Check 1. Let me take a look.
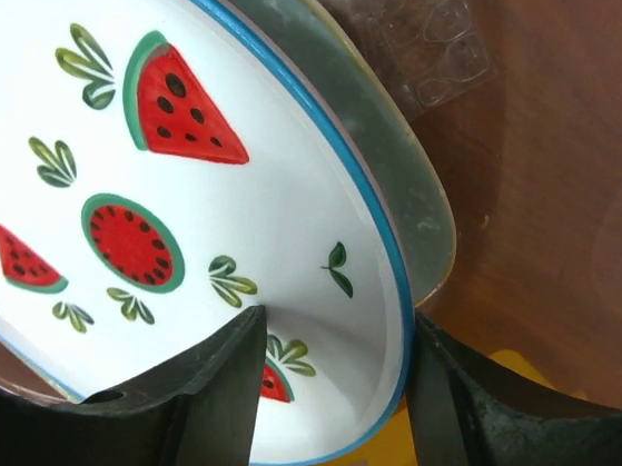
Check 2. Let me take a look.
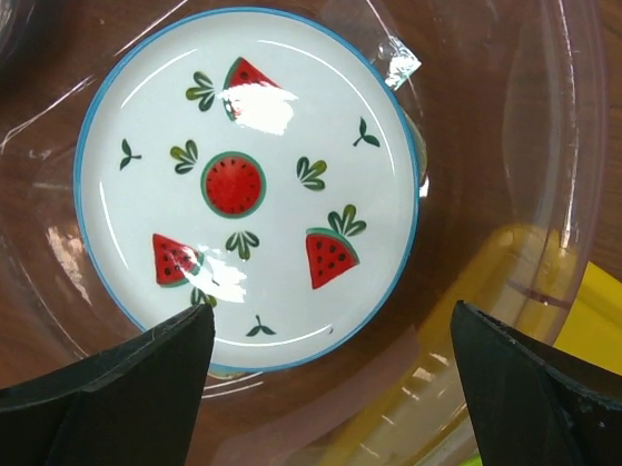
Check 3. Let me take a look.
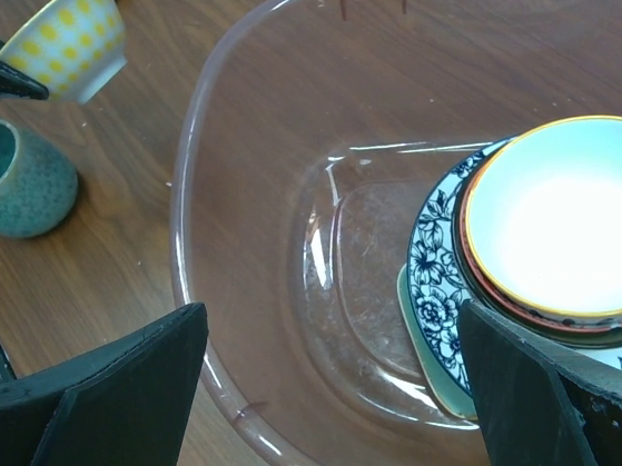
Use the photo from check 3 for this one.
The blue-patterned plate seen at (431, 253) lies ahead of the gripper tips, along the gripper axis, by 0.119 m.
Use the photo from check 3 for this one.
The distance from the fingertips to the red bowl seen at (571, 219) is 0.165 m.
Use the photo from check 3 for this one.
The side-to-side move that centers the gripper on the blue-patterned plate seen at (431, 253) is 0.069 m right.
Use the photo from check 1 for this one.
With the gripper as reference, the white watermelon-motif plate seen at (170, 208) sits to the left.
